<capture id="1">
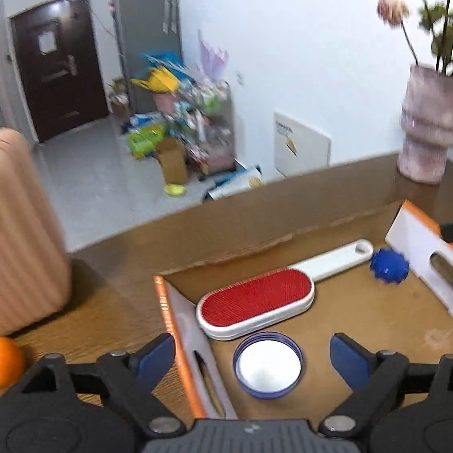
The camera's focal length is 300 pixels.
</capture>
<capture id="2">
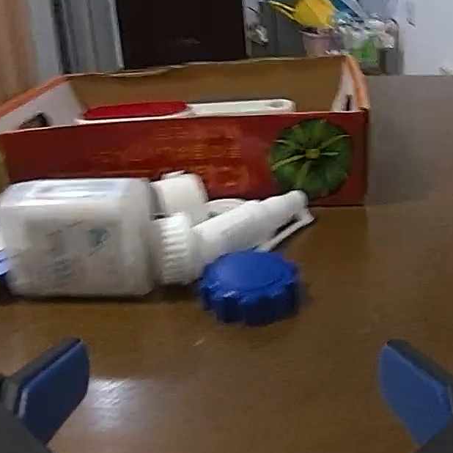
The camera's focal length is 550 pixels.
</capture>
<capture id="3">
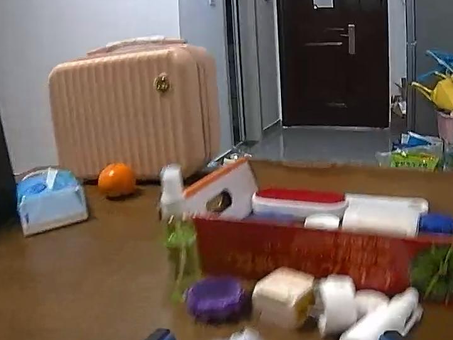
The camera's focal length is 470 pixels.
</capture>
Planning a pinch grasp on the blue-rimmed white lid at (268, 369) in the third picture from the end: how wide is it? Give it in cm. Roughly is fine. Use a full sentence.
The blue-rimmed white lid at (268, 369) in the third picture from the end measures 7 centimetres across.
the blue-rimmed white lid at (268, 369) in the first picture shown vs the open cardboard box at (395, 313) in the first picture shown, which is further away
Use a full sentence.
For the blue-rimmed white lid at (268, 369) in the first picture shown versus the open cardboard box at (395, 313) in the first picture shown, the deeper object is the open cardboard box.
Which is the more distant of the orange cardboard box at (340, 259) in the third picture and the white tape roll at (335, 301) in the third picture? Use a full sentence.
Given the orange cardboard box at (340, 259) in the third picture and the white tape roll at (335, 301) in the third picture, the farther one from the lens is the orange cardboard box.
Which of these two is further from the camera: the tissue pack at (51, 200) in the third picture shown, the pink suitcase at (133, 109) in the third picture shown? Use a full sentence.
As for the tissue pack at (51, 200) in the third picture shown and the pink suitcase at (133, 109) in the third picture shown, the farther away is the pink suitcase.
